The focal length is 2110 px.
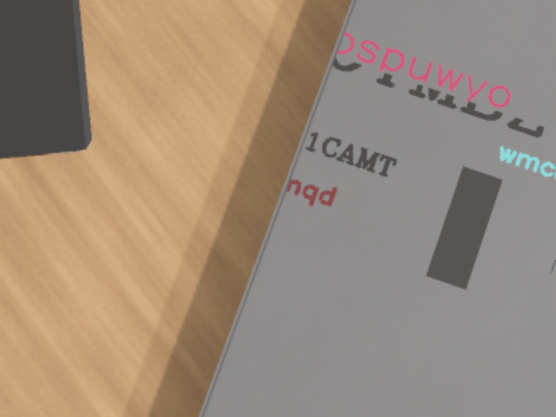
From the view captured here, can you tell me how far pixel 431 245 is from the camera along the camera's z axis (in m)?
0.437

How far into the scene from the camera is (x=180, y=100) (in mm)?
475

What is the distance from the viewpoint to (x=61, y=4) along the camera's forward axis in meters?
0.480

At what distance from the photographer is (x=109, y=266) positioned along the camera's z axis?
46.1 cm

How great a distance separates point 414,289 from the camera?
1.423ft

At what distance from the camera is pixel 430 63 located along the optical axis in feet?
1.479

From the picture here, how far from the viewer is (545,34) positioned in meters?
0.455

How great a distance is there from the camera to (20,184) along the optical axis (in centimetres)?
46.6

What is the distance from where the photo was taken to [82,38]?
0.477 metres
